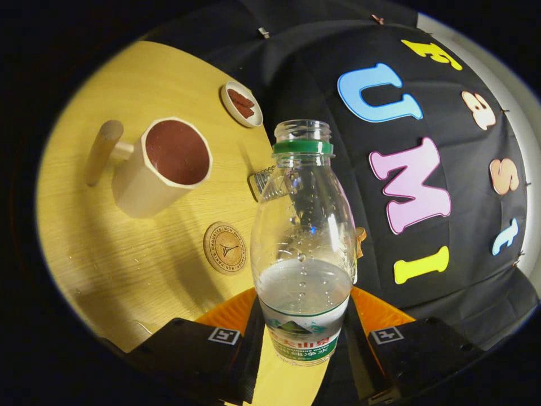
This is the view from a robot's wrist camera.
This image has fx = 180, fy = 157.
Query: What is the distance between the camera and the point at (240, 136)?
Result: 46 cm
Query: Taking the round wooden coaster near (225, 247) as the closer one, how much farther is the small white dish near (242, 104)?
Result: 22 cm
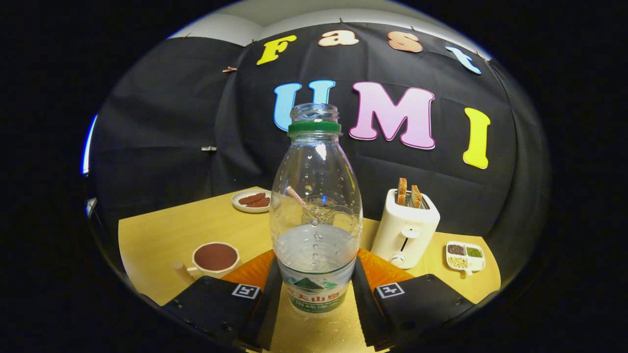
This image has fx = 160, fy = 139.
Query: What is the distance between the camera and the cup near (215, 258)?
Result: 19 cm
